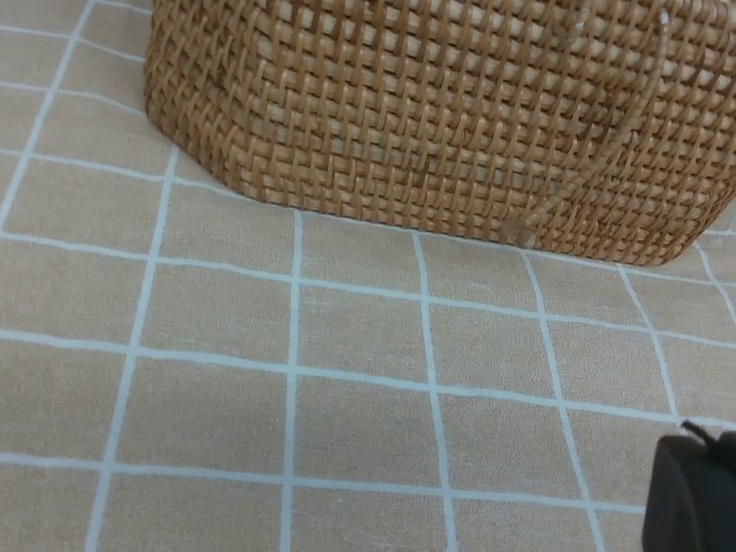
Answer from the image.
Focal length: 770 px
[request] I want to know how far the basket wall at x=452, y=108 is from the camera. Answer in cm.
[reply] 26.5
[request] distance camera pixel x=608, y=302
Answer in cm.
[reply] 32.4
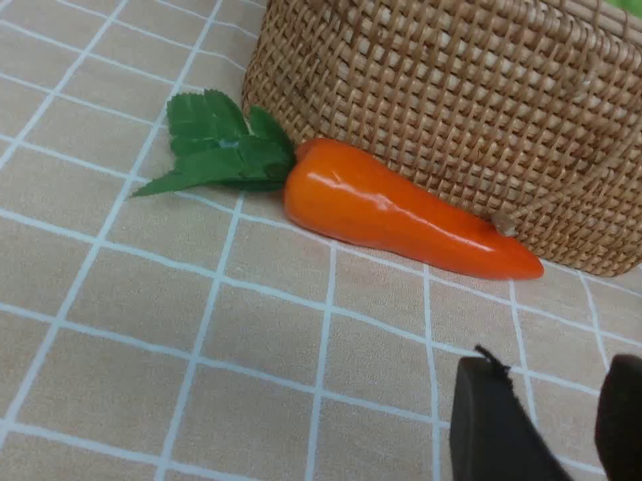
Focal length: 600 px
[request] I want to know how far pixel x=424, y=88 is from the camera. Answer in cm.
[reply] 25.5
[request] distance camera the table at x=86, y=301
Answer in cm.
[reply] 22.1
